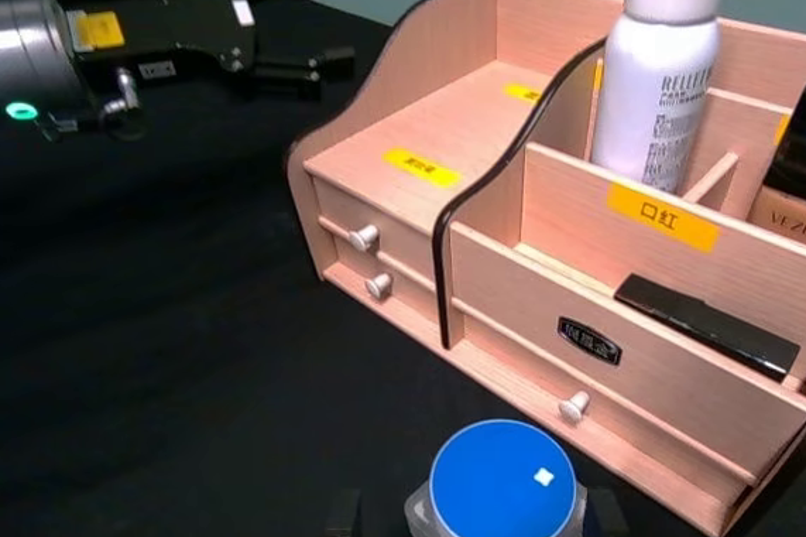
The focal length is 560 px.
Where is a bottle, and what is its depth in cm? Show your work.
Position in the image: (664, 40)
Edge pixels: (604, 69), (704, 93)
Size in pixels = √((704 − 604)² + (93 − 69)²) = 103 px
True size ≈ 4.1 cm
Depth = focal length × true size / size in pixels = 560 × 4.1 / 103 = 22.3 cm
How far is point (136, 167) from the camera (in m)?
0.480
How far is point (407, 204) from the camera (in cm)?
27.8
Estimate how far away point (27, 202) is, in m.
0.452
